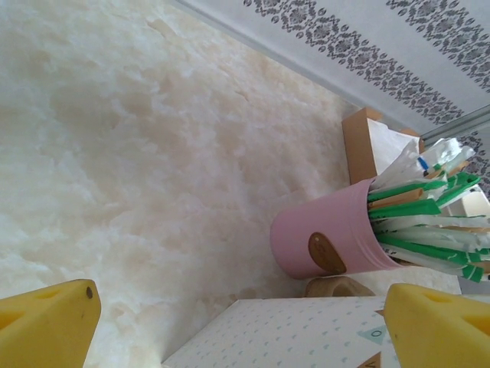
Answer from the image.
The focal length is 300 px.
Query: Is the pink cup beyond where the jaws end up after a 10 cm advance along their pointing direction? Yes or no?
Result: Yes
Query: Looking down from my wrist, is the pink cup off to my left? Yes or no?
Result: No
